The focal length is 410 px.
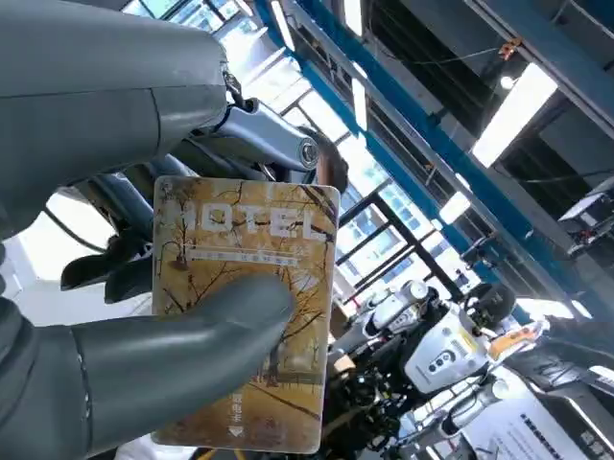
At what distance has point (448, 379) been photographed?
174.3 centimetres

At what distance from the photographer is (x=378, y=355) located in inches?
75.28

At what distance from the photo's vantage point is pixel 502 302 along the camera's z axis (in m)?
1.84

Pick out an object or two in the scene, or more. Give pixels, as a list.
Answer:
- card (257,241)

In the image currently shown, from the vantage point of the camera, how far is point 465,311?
1814 millimetres

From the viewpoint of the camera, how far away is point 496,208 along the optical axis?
12.285ft

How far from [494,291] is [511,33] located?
49.13 inches

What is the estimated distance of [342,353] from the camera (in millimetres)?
1868

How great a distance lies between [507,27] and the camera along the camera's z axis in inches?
79.46

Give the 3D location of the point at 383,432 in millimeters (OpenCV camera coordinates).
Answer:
(338, 906, 1836)

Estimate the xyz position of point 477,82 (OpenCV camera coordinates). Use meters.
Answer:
(1.291, -1.121, 3.181)

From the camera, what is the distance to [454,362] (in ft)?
5.67
